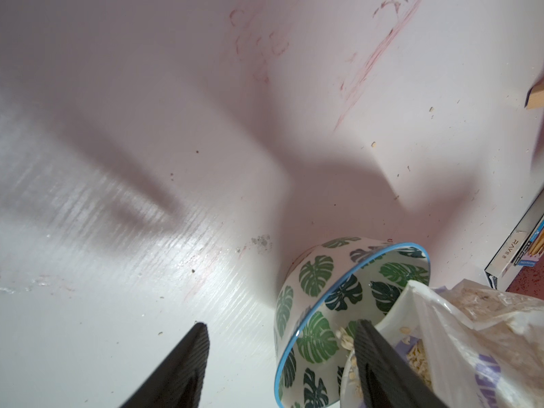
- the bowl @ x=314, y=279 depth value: 5 inches
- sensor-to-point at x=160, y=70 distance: 4 inches
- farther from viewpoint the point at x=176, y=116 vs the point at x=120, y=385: the point at x=120, y=385
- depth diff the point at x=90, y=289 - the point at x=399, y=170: -3 inches
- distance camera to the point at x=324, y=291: 4 inches
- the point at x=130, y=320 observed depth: 5 inches
